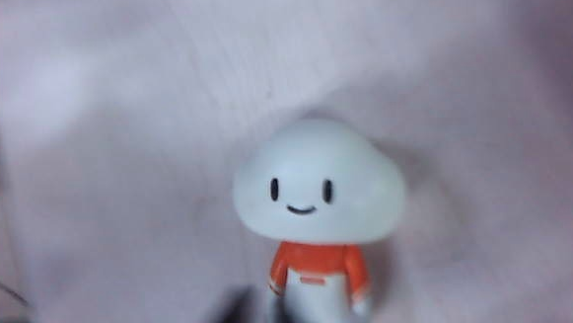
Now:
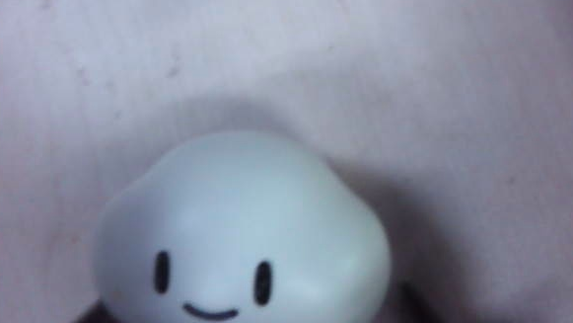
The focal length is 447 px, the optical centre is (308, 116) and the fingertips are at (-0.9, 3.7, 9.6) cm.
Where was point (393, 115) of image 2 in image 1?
[408, 109]
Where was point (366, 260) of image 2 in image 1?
[389, 185]
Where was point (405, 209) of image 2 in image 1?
[421, 168]
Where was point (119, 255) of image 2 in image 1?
[252, 184]
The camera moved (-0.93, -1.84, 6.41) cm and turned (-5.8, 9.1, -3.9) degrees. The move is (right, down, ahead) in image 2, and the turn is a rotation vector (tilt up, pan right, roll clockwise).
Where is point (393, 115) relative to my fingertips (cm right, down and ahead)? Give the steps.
Same point in image 1: (408, 109)
Lens distortion: small
With the camera's turn undone = (408, 109) rotated by (5.8, -9.1, 3.9) degrees = (338, 68)
Shift in x = 338 - 393 = -55 px
Pixels from centre = 338 - 308 = 30 px
Depth = (focal length × move right - pixels from centre × move ahead) / shift = (447 × (-0.93) - 30 × 6.41) / (-55) = (-415.71 - 192.3) / (-55) = -608.01 / (-55) = 11.1 cm
Right of the camera = (x - centre x) × depth / focal length = (393 - 308) × 11.1 / 447 = 2.1 cm
Down from the camera = (y - centre y) × depth / focal length = (115 - 116) × 11.1 / 447 = 0.0 cm
Offset = (right, down, depth) - fingertips = (2.1, 0.0, 11.1) - (-0.9, 3.7, 9.6) = (3.0, -3.7, 1.5) cm
Between the fingers? no
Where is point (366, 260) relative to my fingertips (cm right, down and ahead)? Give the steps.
Same point in image 1: (389, 185)
Lens distortion: small
With the camera's turn undone = (389, 185) rotated by (5.8, -9.1, 3.9) degrees = (313, 141)
Shift in y = 141 - 260 = -119 px
Pixels from centre = 141 - 116 = 25 px
Depth = (focal length × move down - pixels from centre × move ahead) / shift = (447 × (-1.84) - 25 × 6.41) / (-119) = (-822.48 - 160.25) / (-119) = -982.73 / (-119) = 8.3 cm
Right of the camera = (x - centre x) × depth / focal length = (366 - 308) × 8.3 / 447 = 1.1 cm
Down from the camera = (y - centre y) × depth / focal length = (260 - 116) × 8.3 / 447 = 2.7 cm
Offset = (right, down, depth) - fingertips = (1.1, 2.7, 8.3) - (-0.9, 3.7, 9.6) = (2.0, -1.0, -1.3) cm
Between the fingers? maybe
